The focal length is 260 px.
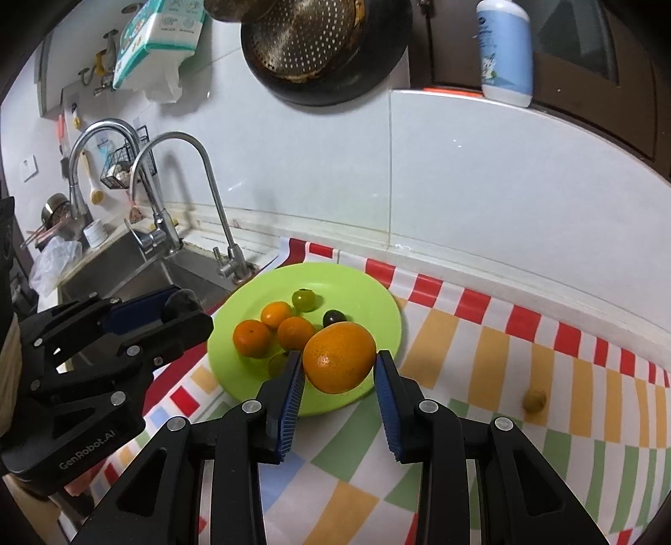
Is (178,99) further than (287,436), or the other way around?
(178,99)

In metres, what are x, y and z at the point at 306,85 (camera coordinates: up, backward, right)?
(0.222, -0.218, -0.036)

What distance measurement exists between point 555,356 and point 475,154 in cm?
25.2

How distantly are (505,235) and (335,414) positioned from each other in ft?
0.862

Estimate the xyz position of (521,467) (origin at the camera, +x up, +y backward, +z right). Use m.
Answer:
(-0.052, -0.047, 0.053)

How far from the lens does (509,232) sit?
0.794ft

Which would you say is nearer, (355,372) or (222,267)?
(355,372)

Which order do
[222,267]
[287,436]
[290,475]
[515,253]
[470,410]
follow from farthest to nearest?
[222,267] > [515,253] > [470,410] > [290,475] > [287,436]

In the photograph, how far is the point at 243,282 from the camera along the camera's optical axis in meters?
0.401

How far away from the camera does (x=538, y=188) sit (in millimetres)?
194

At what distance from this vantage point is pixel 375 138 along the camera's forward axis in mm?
258

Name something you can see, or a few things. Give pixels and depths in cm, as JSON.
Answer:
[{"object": "small yellowish fruit", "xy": [534, 400], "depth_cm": 17.6}, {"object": "green plate", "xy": [378, 293], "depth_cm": 30.5}, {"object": "green fruit", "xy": [304, 299], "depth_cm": 29.9}, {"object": "large orange", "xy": [339, 356], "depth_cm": 10.9}, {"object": "faucet", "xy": [217, 198], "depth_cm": 31.8}, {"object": "striped cloth", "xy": [503, 336], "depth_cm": 25.9}]

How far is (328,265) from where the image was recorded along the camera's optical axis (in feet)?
1.157

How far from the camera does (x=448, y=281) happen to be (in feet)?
1.007

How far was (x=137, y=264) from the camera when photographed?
0.506 m

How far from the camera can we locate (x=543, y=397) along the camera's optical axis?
6.76 inches

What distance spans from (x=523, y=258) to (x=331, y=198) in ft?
0.861

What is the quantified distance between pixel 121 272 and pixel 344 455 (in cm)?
67.2
